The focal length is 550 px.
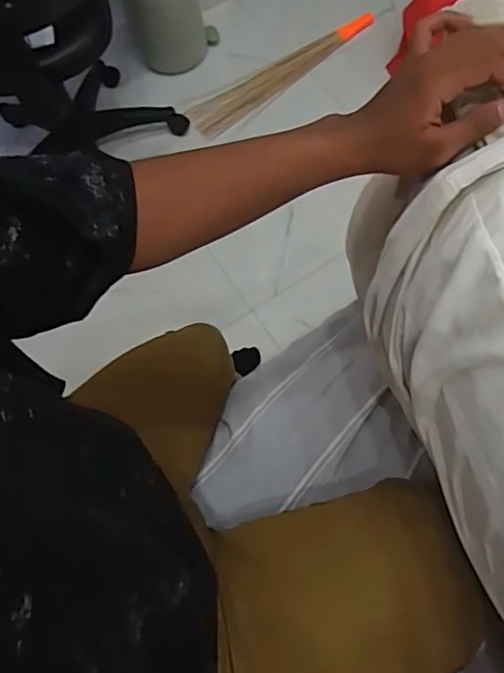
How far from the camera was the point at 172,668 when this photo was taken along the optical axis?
0.359m

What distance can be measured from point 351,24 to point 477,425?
68.72 inches

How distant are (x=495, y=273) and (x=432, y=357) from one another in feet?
0.262

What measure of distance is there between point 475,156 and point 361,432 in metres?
0.387

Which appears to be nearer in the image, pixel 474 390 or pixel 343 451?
pixel 474 390

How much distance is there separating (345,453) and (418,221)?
347 millimetres

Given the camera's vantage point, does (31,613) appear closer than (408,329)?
Yes

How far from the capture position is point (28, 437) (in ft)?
0.909

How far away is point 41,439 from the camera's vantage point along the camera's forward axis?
29.1 centimetres

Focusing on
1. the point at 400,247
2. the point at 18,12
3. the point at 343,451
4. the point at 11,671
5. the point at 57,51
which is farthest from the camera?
the point at 57,51

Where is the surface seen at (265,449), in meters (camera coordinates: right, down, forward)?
(0.017, 0.130, 0.677)

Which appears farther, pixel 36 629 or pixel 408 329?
pixel 408 329

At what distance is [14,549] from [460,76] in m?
0.352

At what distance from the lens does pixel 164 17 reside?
157.0 centimetres

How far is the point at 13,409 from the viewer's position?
27.3 cm

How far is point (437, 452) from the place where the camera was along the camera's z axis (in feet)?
1.457

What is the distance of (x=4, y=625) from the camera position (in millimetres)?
221

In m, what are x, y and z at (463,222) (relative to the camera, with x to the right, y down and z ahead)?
(0.141, -0.076, 0.353)

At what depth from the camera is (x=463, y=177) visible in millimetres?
354

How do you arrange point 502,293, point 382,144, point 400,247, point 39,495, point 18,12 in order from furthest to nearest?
point 18,12 → point 400,247 → point 382,144 → point 502,293 → point 39,495

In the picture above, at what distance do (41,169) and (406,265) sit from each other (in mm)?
271

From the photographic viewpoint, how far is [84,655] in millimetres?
274

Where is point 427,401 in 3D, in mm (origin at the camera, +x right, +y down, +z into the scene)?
(131, 46, 411)
